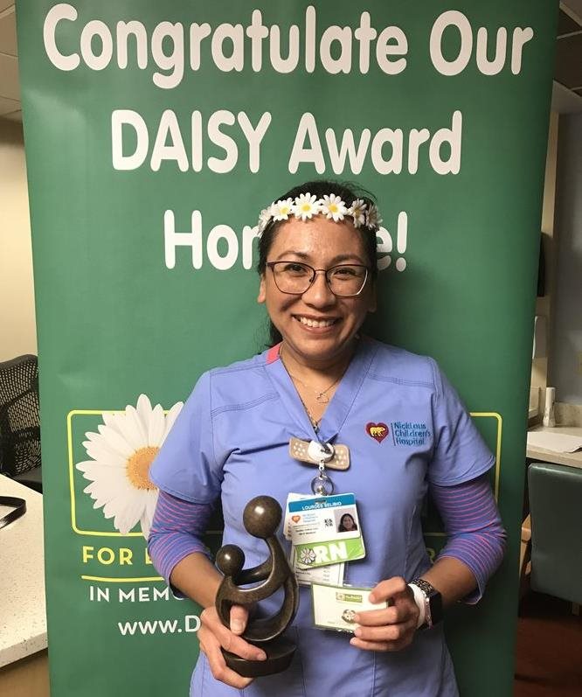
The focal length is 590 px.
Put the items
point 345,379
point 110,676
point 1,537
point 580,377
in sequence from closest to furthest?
point 345,379 < point 110,676 < point 1,537 < point 580,377

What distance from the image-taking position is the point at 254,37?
1.16 m

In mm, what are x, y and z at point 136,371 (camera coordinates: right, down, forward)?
(-324, 48, 1246)

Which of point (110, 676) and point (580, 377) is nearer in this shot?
point (110, 676)

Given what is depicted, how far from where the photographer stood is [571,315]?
3.73 meters

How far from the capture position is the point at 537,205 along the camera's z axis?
47.5 inches

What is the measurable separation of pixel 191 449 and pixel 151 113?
67 centimetres

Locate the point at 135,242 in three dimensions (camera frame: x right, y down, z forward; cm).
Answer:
(-32, -22, 121)

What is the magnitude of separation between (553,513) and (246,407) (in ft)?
6.06

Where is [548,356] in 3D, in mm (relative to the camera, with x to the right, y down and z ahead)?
(1658, 51, 3816)

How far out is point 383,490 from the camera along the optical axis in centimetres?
101

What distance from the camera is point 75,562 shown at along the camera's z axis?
1.28 meters

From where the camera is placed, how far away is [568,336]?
375 cm

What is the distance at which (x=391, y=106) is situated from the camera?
3.90 ft

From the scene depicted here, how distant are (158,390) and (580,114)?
3429mm

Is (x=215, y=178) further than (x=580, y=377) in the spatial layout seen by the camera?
No

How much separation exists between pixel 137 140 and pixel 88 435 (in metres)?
0.62

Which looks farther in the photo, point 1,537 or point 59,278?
point 1,537

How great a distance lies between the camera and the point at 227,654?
3.02 ft

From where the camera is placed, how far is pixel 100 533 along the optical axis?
1.28 meters

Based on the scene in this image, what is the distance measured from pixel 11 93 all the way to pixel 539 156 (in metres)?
3.41

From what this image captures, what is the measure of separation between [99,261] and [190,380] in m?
0.31

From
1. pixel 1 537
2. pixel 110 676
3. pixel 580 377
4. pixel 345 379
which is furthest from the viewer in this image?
pixel 580 377
